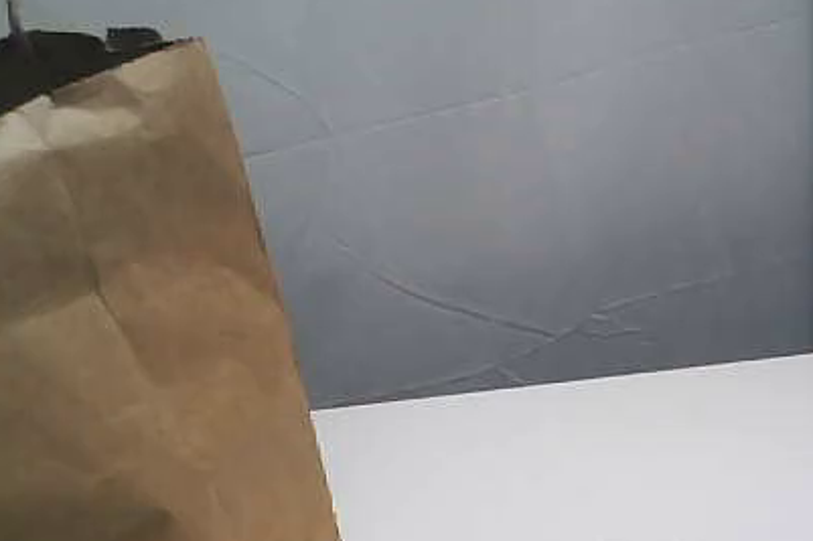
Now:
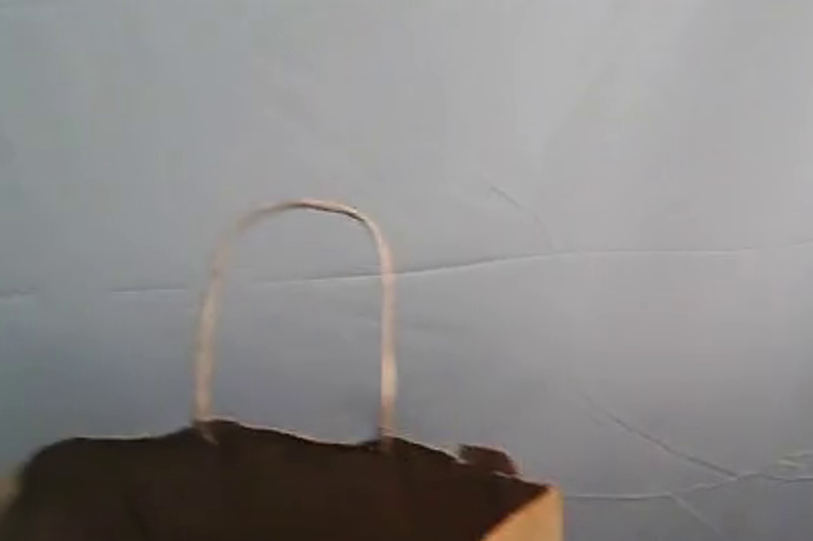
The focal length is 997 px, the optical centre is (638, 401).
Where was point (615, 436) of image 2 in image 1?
[428, 316]
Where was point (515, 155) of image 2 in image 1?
[279, 28]
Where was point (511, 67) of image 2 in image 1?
out of view
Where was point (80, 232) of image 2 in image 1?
out of view
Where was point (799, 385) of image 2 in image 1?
[598, 231]
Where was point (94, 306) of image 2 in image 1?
out of view
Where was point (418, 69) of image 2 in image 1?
out of view
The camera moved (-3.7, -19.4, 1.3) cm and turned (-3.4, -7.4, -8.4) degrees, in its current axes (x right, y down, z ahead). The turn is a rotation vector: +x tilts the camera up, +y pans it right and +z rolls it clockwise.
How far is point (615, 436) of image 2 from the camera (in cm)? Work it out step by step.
In image 1: (428, 316)
Lens distortion: small
Corrected for the turn = (428, 316) rotated by (3.4, 7.4, 8.4) degrees = (577, 238)
Parallax in y = 238 − 436 = -198 px
Pixels from centre = 238 − 401 = -163 px
Depth = (focal length × move down − pixels from centre × move ahead) / parallax = (997 × (-19.4) − (-163) × 1.3) / (-198) = (-19341.8 − (-211.9)) / (-198) = -19129.9 / (-198) = 96.6 cm
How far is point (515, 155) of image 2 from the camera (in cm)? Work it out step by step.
In image 1: (279, 28)
Lens distortion: small
Corrected for the turn = (279, 28) rotated by (3.4, 7.4, 8.4) degrees = (472, -66)
Parallax in y = -66 − 155 = -221 px
Pixels from centre = -66 − 401 = -467 px
Depth = (focal length × move down − pixels from centre × move ahead) / parallax = (997 × (-19.4) − (-467) × 1.3) / (-221) = (-19341.8 − (-607.1)) / (-221) = -18734.7 / (-221) = 84.8 cm
